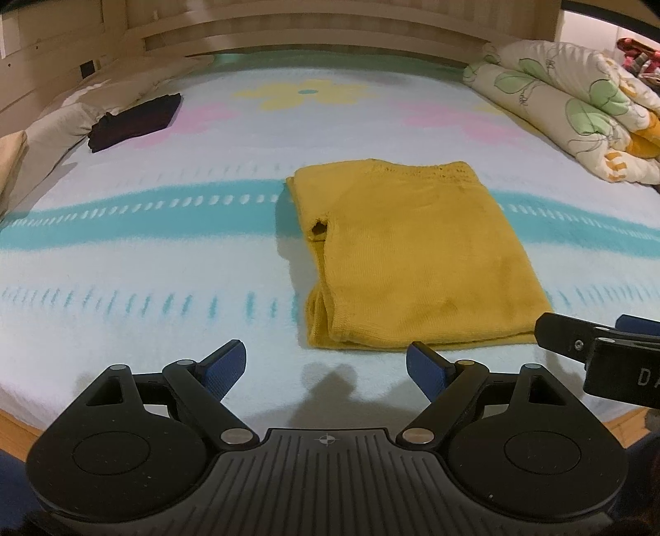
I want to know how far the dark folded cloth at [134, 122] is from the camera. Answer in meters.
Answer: I'd estimate 0.535 m.
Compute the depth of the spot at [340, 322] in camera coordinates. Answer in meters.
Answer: Around 0.205 m.
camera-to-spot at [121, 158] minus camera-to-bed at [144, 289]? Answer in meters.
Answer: 0.206 m, approximately.
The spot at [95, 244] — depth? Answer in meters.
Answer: I'd say 0.295 m.
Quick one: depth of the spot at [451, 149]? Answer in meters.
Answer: It's 0.436 m away.
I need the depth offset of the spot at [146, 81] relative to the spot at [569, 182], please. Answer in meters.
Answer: I'd say 0.256 m.
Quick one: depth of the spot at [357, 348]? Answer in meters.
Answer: About 0.213 m from the camera.
